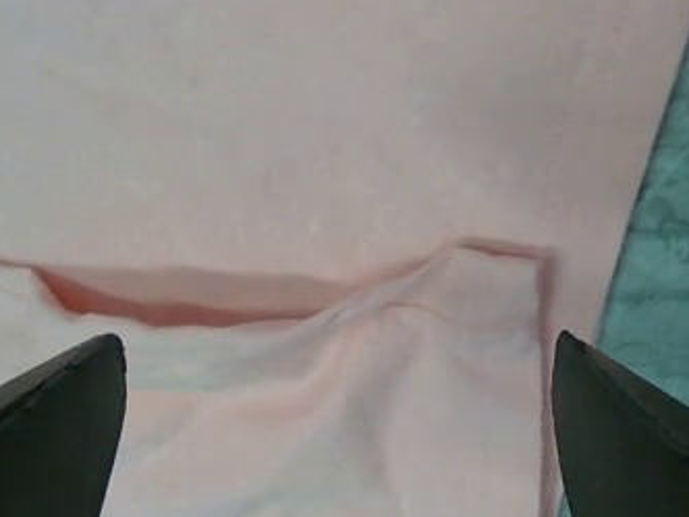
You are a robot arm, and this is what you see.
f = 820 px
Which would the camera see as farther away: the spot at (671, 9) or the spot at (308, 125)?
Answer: The spot at (308, 125).
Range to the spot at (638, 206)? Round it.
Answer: 22 centimetres.
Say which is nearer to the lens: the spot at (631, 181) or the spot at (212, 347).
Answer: The spot at (631, 181).
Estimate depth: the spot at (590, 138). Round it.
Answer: 21 centimetres.
